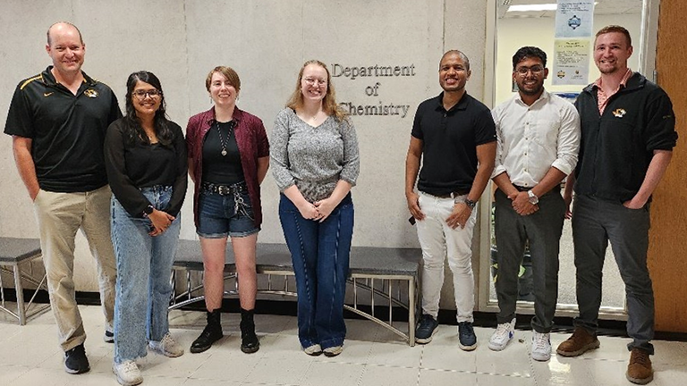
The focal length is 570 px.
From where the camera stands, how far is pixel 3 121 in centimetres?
416

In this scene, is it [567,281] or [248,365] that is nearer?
[248,365]

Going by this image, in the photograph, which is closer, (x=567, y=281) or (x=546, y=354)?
(x=546, y=354)

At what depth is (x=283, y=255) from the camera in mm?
3613

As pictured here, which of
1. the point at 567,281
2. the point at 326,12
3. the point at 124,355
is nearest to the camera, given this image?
the point at 124,355

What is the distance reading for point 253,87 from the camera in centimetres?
379

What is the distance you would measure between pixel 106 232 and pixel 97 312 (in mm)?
1185

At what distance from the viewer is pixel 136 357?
300 cm

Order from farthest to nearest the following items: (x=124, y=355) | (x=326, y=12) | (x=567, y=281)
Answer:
(x=567, y=281), (x=326, y=12), (x=124, y=355)

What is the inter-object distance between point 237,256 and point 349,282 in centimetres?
88

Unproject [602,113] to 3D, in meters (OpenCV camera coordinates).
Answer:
(1.34, -0.41, 2.92)

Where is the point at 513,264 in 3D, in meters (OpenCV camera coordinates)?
(0.96, 0.41, 3.20)

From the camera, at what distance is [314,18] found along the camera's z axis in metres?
3.67

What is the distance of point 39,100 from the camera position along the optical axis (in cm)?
285

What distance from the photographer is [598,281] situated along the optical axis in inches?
123

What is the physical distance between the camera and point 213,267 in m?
3.28

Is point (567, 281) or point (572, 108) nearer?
point (572, 108)

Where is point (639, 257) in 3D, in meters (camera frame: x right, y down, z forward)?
(1.53, 0.34, 2.92)

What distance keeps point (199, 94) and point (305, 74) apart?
3.74 ft

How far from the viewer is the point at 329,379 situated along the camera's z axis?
2969 mm

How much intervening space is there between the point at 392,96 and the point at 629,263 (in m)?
1.69

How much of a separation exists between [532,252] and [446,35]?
56.4 inches

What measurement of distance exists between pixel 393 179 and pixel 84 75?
1.92 m
